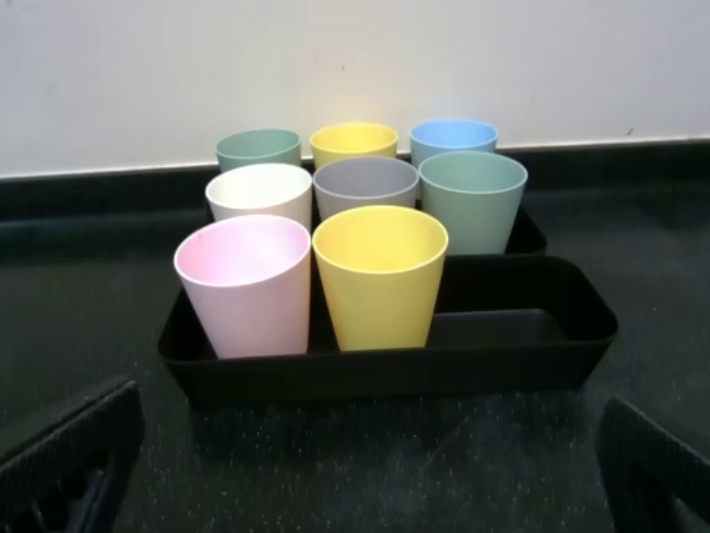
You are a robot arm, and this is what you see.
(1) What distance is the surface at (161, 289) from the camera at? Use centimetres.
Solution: 41.0
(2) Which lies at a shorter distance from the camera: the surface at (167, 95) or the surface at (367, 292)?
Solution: surface at (367, 292)
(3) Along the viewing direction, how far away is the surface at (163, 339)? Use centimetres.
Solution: 28.5
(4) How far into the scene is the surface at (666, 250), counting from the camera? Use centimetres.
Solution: 42.3
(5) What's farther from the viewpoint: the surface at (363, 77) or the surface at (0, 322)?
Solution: surface at (363, 77)
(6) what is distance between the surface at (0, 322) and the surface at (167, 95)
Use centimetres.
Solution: 26.2
